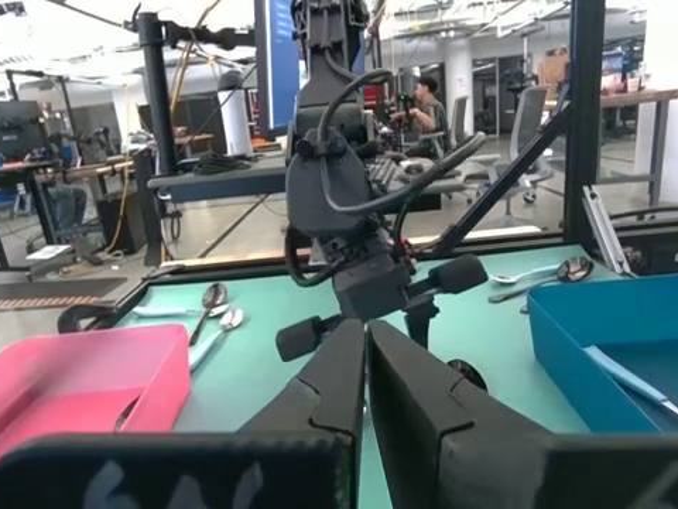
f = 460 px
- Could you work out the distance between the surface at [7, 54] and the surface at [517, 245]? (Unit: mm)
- 5209 millimeters.
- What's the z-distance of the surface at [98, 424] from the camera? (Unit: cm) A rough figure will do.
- 43 centimeters.
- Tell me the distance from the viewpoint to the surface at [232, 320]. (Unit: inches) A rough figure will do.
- 24 inches.
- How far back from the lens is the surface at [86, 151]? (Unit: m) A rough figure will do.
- 4.34 meters.
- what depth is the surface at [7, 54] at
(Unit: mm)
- 4205 millimeters.
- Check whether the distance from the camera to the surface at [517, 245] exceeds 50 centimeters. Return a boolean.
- True
